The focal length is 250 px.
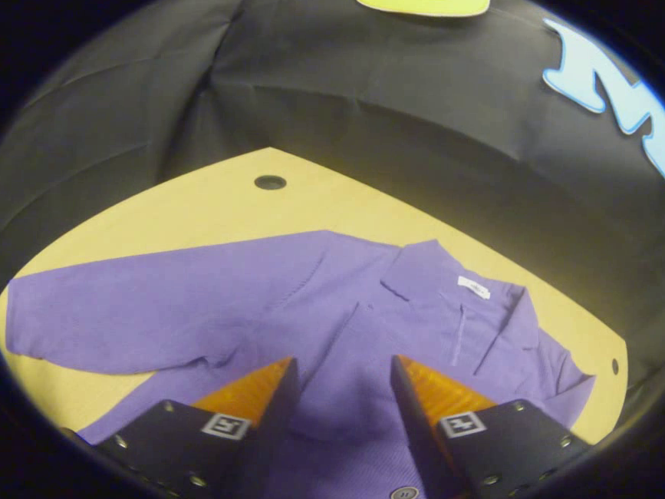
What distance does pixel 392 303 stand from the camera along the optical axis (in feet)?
0.772

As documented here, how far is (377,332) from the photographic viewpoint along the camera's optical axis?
20.4cm

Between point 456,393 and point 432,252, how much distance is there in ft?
0.786

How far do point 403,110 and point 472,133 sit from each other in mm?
120

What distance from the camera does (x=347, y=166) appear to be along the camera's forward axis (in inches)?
17.66

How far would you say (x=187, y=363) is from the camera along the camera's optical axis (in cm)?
13.9

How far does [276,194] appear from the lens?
359 millimetres

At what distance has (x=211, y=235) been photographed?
0.264m

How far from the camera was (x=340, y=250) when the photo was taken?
0.909ft

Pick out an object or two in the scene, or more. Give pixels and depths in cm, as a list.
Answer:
- pale wooden table (197,211): 29.2 cm

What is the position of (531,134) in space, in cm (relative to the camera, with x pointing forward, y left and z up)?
(23.7, -29.2, 19.9)

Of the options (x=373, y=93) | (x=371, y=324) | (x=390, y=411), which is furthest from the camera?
(x=373, y=93)

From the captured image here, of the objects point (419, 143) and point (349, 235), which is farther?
point (419, 143)

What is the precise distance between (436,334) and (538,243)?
0.292 meters

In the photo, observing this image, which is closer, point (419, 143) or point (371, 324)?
point (371, 324)

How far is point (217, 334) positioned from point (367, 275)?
0.162 metres

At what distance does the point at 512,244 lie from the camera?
34.8 centimetres

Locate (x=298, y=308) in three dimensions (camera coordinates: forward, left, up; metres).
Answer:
(0.206, 0.029, -0.058)
